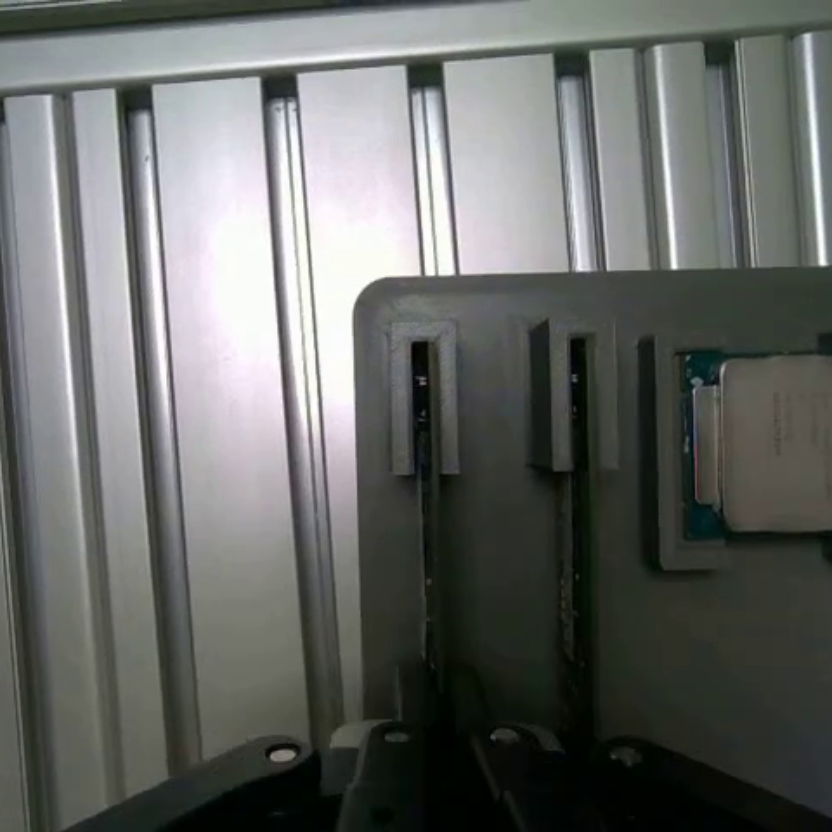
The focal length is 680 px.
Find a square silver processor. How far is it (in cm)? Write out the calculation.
Position in the image: (798, 415)
Edge pixels: (797, 355), (803, 530)
Size in the image = sqrt((803 - 797)**2 + (530 - 355)**2) = 175 px
Physical size ~ 4.2 cm
Depth = focal length * physical size / size in the image = 680 * 4.2 / 175 = 16.3 cm
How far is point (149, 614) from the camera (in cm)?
18.7
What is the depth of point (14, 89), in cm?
18.6
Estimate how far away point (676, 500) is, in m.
0.165
